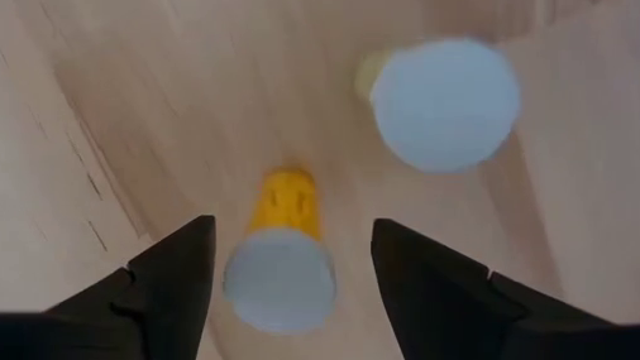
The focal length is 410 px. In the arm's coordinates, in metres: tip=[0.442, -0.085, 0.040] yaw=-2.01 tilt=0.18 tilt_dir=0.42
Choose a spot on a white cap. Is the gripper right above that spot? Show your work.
White cap: pixel (281, 278)
Going straight down, the gripper lands at: (302, 240)
Gap right in the picture: about -0.004 m
Gap up in the picture: about -0.002 m
Picture right, in the arm's axes = (cos(yaw), sin(yaw)) = (cos(-2.01), sin(-2.01)) = (-0.425, -0.905)
Picture up, in the arm's axes = (-sin(yaw), cos(yaw)) = (0.905, -0.425)
Move = gap right * picture right + gap up * picture up = -0.004 * (-0.425, -0.905) + (-0.002) * (0.905, -0.425) = (0.000, 0.004) m
Target = tip + move = (0.442, -0.085) + (0.000, 0.004) = (0.442, -0.081) m
Length of the move = sqrt(0.000^2 + 0.004^2) = 0.004 m
Lined up (within 0.02 m)? 0.004 < 0.02, so yes
